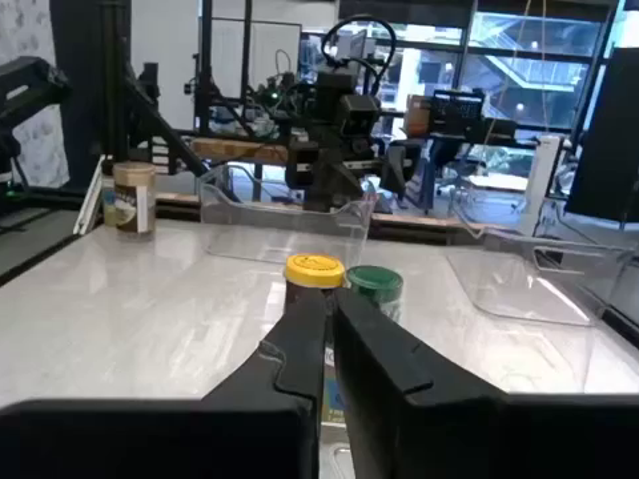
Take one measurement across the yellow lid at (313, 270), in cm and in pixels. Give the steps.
Physical size ~ 4.4 cm
Opposite edges: (286, 268), (343, 273)
Size in the image = sqrt((343 - 286)**2 + (273 - 268)**2) = 57 px
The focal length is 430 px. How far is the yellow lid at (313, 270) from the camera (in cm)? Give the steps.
Depth = focal length * physical size / size in the image = 430 * 4.4 / 57 = 33.2 cm
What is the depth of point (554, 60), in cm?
359.2
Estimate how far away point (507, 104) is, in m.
3.723
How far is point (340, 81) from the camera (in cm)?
58.6
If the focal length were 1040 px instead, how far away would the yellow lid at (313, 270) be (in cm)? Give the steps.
Depth = focal length * physical size / size in the image = 1040 * 4.4 / 57 = 80.3 cm
